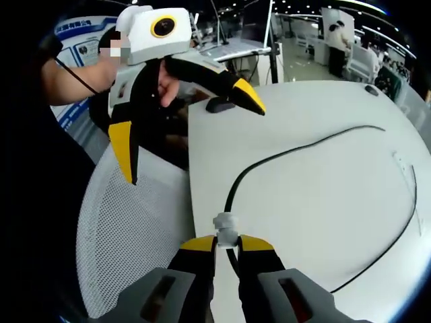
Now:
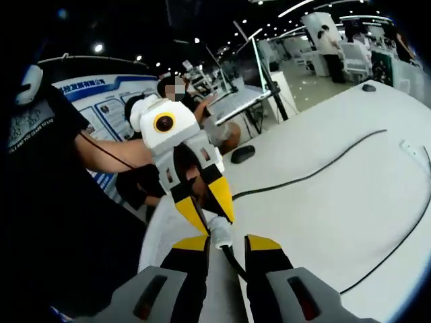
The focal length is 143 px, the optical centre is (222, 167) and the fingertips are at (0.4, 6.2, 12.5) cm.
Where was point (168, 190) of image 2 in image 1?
[112, 106]
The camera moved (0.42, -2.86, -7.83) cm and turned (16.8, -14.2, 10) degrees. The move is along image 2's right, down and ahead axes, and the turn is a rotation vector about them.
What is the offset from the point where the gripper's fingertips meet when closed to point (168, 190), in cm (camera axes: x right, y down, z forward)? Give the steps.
Match in image 1: (112, 106)
Lens distortion: too large to triangulate
Estimated depth ≈ 16.4 cm
Right of the camera ≈ -6.5 cm
Down from the camera ≈ 2.8 cm
From the fingertips = (right, down, depth) - fingertips = (-6.5, 2.8, 16.4) - (0.4, 6.2, 12.5) = (-6.9, -3.4, 3.9) cm
If I closed now, would that point be between the fingertips? no
